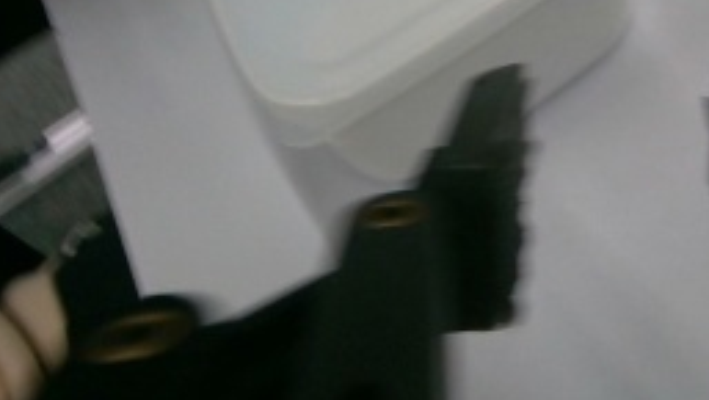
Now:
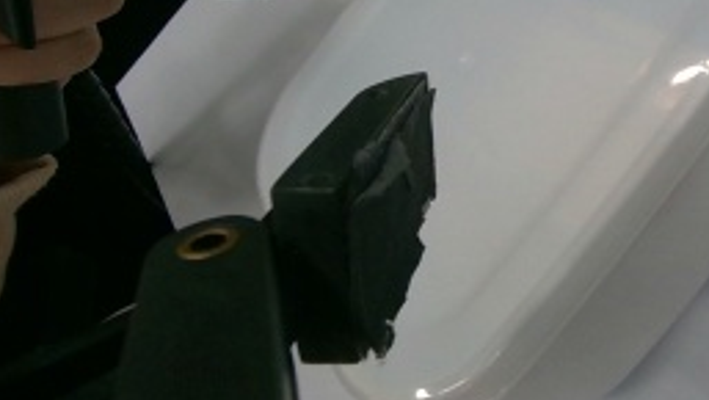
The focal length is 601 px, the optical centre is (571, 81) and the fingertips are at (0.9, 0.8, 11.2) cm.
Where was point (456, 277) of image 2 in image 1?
[333, 46]
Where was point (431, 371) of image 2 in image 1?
[302, 87]
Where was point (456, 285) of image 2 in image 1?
[333, 50]
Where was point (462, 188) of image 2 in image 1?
out of view
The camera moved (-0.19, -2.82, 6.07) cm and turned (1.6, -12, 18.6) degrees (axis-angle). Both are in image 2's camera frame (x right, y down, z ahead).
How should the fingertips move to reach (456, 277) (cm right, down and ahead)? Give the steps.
Same point in image 1: (333, 46)
Lens distortion: small
Without the rotation = (333, 46) rotated by (-1.6, 12, -18.6) degrees = (471, 118)
Parallax in y = 118 - 277 = -159 px
Pixels from centre = 118 - 81 = 37 px
Depth = (focal length * move down - pixels from centre * move ahead) / parallax = (601 * (-2.82) - 37 * 6.07) / (-159) = (-1694.82 - 224.59) / (-159) = -1919.41 / (-159) = 12.1 cm
Right of the camera = (x - centre x) * depth / focal length = (456 - 571) * 12.1 / 601 = -2.3 cm
Down from the camera = (y - centre y) * depth / focal length = (277 - 81) * 12.1 / 601 = 3.9 cm
From the fingertips = (right, down, depth) - fingertips = (-2.3, 3.9, 12.1) - (0.9, 0.8, 11.2) = (-3.2, 3.1, 0.9) cm
Between the fingers? no
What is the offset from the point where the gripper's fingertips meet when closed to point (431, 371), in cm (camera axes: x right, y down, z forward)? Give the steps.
Same point in image 1: (302, 87)
Lens distortion: small
Without the rotation = (302, 87) rotated by (-1.6, 12, -18.6) degrees = (457, 163)
Parallax in y = 163 - 371 = -208 px
Pixels from centre = 163 - 81 = 82 px
Depth = (focal length * move down - pixels from centre * move ahead) / parallax = (601 * (-2.82) - 82 * 6.07) / (-208) = (-1694.82 - 497.74) / (-208) = -2192.56 / (-208) = 10.5 cm
Right of the camera = (x - centre x) * depth / focal length = (431 - 571) * 10.5 / 601 = -2.4 cm
Down from the camera = (y - centre y) * depth / focal length = (371 - 81) * 10.5 / 601 = 5.1 cm
From the fingertips = (right, down, depth) - fingertips = (-2.4, 5.1, 10.5) - (0.9, 0.8, 11.2) = (-3.3, 4.3, -0.7) cm
Between the fingers? no
